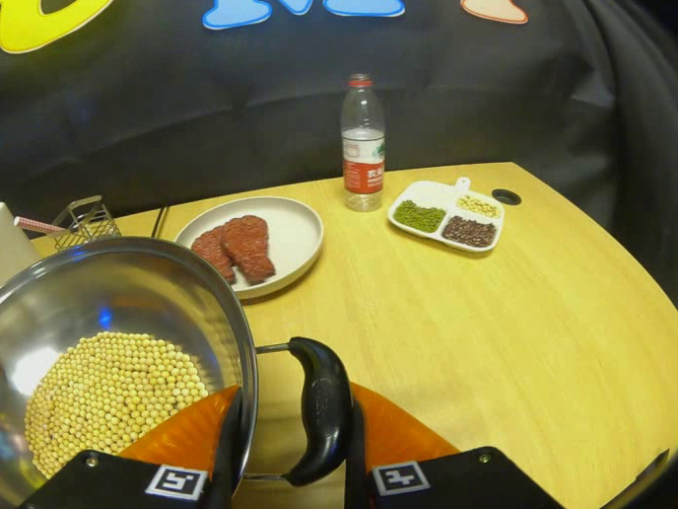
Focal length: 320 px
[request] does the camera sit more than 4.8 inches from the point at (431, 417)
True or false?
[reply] True
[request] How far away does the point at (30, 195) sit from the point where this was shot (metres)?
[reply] 0.407 metres
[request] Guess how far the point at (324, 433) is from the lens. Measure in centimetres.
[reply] 9.5 centimetres
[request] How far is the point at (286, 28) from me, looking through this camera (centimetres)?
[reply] 38.3 centimetres
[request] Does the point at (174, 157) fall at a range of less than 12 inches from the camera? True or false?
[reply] False
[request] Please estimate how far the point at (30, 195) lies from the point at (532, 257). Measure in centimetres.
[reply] 91.6 centimetres
